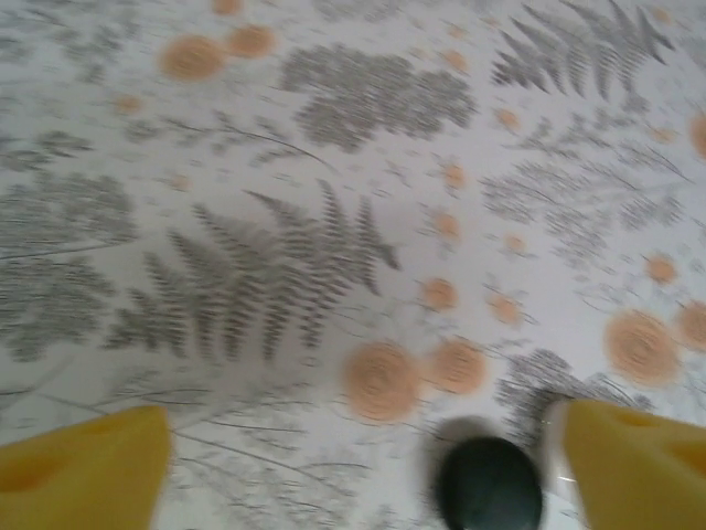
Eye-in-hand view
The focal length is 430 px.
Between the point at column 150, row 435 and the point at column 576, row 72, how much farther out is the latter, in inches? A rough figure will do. Around 9 in, I think.
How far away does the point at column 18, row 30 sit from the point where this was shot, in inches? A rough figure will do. Somewhere near 11 in.
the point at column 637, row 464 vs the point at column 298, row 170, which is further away The point at column 298, row 170.
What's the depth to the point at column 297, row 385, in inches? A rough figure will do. Estimated at 8 in.
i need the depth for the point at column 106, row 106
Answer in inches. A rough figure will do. That's 10 in.
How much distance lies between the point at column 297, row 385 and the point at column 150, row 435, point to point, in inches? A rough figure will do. Around 5 in, point to point.
